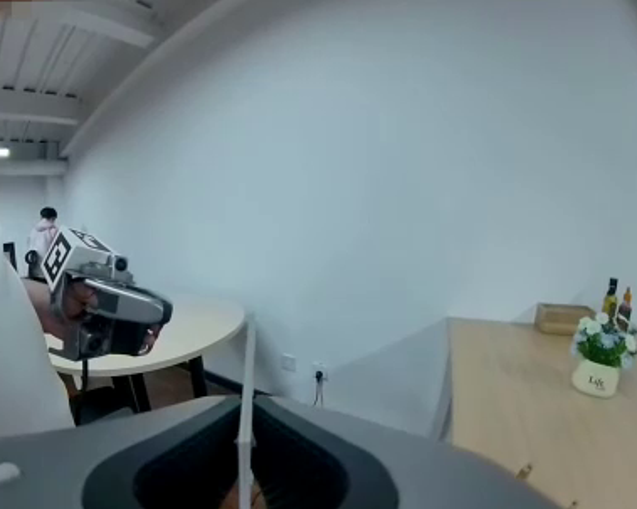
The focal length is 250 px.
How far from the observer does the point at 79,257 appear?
0.209 meters

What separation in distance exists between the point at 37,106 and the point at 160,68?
6.630ft

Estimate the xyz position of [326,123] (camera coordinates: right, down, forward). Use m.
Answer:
(0.060, -0.616, 1.160)

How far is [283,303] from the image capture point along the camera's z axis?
1366mm

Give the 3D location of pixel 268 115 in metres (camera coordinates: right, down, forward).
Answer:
(-0.238, -0.753, 1.264)

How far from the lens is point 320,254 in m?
1.255

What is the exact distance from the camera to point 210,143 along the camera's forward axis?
1.432 meters

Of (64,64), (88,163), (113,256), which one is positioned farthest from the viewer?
(88,163)

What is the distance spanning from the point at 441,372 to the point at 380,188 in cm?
84.7

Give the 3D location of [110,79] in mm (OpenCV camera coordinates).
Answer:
(-2039, -1949, 1810)

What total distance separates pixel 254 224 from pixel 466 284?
3.483 feet

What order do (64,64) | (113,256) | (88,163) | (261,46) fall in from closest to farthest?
(113,256) < (261,46) < (64,64) < (88,163)

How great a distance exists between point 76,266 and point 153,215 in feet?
6.213

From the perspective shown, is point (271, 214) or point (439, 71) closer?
point (439, 71)

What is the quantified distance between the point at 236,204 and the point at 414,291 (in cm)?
104.2

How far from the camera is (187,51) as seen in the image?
1427 millimetres

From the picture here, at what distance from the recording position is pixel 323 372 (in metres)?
1.314

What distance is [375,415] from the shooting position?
47.81 inches

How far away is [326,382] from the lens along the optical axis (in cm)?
131.2

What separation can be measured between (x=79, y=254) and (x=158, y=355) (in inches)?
24.51

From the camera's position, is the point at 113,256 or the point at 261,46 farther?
the point at 261,46

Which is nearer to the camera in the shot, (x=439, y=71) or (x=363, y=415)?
(x=439, y=71)

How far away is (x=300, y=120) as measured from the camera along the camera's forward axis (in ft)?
3.951
